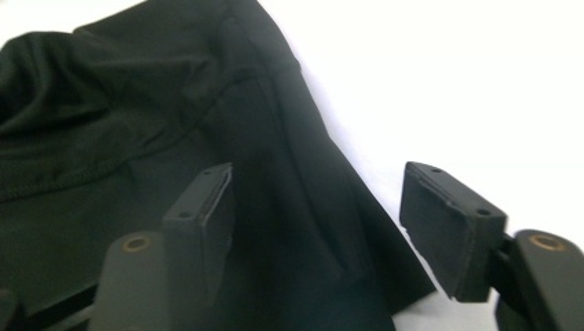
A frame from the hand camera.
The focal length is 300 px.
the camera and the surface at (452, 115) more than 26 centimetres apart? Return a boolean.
false
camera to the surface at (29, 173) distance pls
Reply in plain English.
The camera is separated from the surface at (29, 173) by 18.2 centimetres.
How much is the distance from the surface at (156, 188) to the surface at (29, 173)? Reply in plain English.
A string stretched from the surface at (156, 188) to the surface at (29, 173) would measure 8.6 centimetres.
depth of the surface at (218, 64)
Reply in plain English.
Along the camera's viewing axis, the surface at (218, 64) is 18.5 centimetres out.
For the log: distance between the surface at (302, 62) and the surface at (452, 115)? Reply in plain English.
Measured point to point, the surface at (302, 62) and the surface at (452, 115) are 9.4 centimetres apart.
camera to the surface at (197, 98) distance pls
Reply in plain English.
The estimated depth of the surface at (197, 98) from the camera is 17.8 centimetres.
